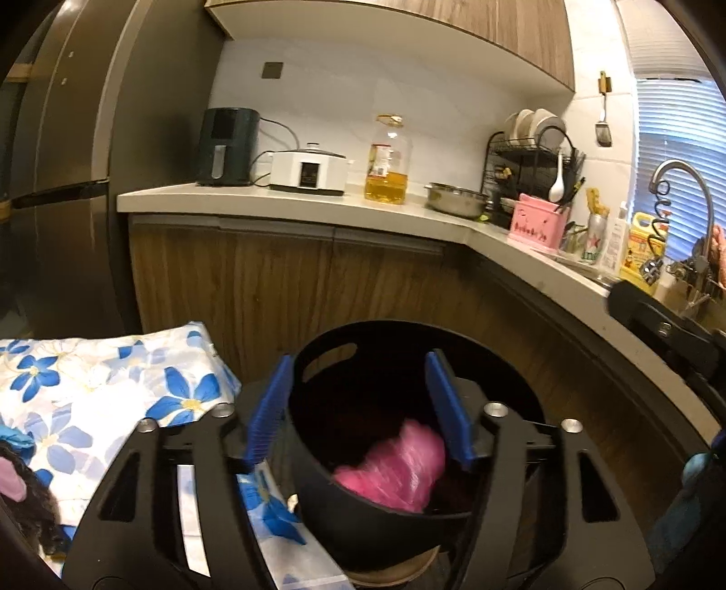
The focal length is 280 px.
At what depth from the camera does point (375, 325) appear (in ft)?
0.978

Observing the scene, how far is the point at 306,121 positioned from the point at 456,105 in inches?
27.28

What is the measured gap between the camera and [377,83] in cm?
96.3

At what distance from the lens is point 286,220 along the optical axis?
632 mm

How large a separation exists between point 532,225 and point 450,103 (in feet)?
2.599

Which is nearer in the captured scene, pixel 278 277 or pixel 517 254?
pixel 517 254

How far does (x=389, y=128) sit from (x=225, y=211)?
64.9 centimetres

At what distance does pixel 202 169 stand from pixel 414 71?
98.5cm

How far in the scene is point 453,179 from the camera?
1164 mm

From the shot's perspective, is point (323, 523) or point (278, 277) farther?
point (278, 277)

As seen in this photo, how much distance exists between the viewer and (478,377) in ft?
0.904

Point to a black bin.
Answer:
[409, 508]

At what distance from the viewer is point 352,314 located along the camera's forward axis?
74.8 cm

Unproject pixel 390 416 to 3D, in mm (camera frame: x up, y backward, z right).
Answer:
(-164, -330, 40)

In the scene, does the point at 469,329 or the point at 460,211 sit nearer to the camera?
the point at 469,329

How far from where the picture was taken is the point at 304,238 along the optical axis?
656 millimetres

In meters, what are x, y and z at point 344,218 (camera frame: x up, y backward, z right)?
(0.165, -0.631, -0.035)

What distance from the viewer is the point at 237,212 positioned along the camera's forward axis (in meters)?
0.595
